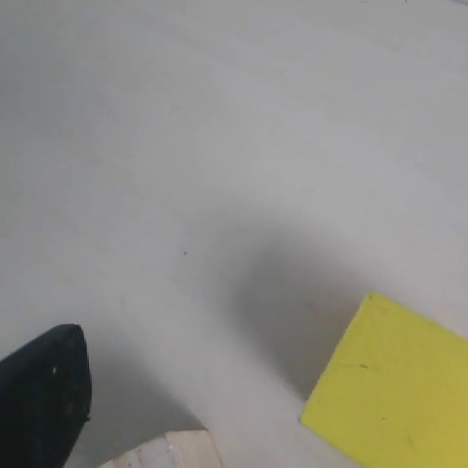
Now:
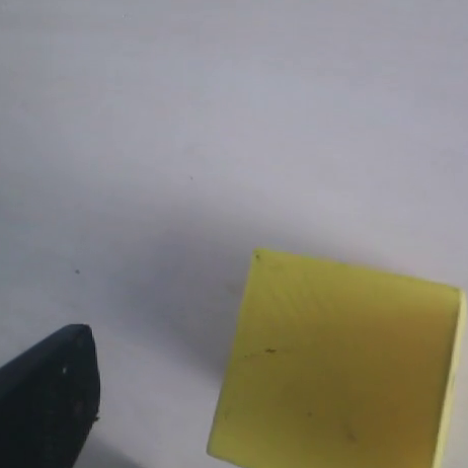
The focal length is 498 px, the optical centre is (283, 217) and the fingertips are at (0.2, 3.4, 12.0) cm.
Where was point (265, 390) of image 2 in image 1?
[354, 392]
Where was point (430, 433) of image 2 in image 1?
out of view
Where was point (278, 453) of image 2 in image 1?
[353, 438]
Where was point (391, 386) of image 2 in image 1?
[447, 414]
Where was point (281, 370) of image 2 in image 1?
[368, 382]
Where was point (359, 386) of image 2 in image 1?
[424, 408]
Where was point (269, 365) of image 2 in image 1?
[361, 376]
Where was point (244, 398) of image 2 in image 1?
[336, 393]
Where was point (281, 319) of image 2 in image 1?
[377, 346]
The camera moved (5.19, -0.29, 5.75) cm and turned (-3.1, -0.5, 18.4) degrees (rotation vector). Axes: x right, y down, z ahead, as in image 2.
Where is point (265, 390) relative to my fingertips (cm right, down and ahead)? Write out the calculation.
Same point in image 1: (354, 392)
Lens distortion: small
With the camera's turn undone = (354, 392) rotated by (3.1, 0.5, -18.4) degrees = (404, 332)
Parallax in x = 404 - 265 = 139 px
Pixels from centre = 404 - 283 = 121 px
Depth = (focal length * move right - pixels from centre * move ahead) / parallax = (498 * 5.19 - 121 * 5.75) / 139 = (2584.62 - 695.75) / 139 = 1888.87 / 139 = 13.6 cm
Right of the camera = (x - centre x) * depth / focal length = (265 - 283) * 13.6 / 498 = -0.5 cm
Down from the camera = (y - centre y) * depth / focal length = (390 - 217) * 13.6 / 498 = 4.7 cm
Offset = (right, down, depth) - fingertips = (-0.5, 4.7, 13.6) - (0.2, 3.4, 12.0) = (-0.7, 1.3, 1.6) cm
Would closing now pinch that exact spot? maybe
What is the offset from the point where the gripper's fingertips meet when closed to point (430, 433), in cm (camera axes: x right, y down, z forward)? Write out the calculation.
Same point in image 1: out of view, so can't triangulate
Estimated depth: about 12.2 cm
Right of the camera = (x - centre x) * depth / focal length = (430 - 283) * 12.2 / 498 = 3.6 cm
Down from the camera = (y - centre y) * depth / focal length = (433 - 217) * 12.2 / 498 = 5.3 cm
Offset = (right, down, depth) - fingertips = (3.6, 5.3, 12.2) - (0.2, 3.4, 12.0) = (3.4, 1.9, 0.2) cm
Would closing now pinch that exact spot? maybe
